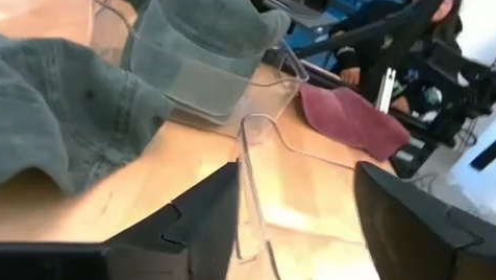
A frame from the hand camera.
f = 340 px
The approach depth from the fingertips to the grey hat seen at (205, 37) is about 31 centimeters.
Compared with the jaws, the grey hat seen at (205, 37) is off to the left.
